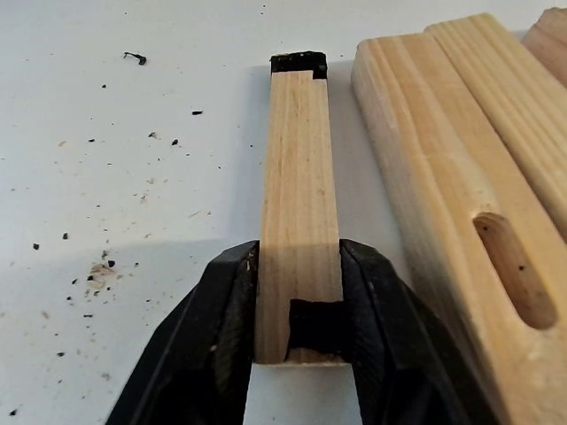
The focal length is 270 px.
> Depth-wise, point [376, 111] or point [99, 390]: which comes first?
point [99, 390]
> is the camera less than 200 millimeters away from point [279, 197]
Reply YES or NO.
YES
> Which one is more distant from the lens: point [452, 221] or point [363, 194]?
point [363, 194]
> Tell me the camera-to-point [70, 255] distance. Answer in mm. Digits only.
109
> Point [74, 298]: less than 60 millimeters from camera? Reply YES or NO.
NO
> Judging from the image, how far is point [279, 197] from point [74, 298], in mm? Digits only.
86
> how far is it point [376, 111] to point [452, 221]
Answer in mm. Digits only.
64
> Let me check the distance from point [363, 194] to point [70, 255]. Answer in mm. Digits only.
126
